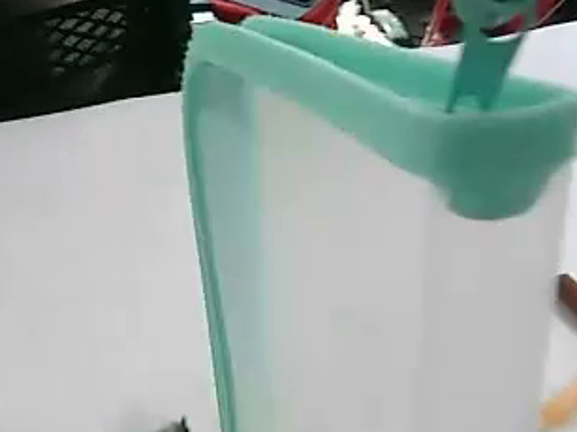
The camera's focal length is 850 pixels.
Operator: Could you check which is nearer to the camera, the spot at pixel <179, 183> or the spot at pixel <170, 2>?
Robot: The spot at pixel <179, 183>
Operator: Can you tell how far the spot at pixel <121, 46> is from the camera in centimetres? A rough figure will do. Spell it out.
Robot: Eighty-six centimetres
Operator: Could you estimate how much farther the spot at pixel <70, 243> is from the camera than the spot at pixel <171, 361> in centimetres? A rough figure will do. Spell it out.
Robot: Six centimetres
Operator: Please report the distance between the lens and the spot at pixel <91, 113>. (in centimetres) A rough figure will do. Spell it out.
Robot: Fifty-six centimetres
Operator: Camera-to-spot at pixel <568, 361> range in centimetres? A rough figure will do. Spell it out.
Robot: Forty-two centimetres
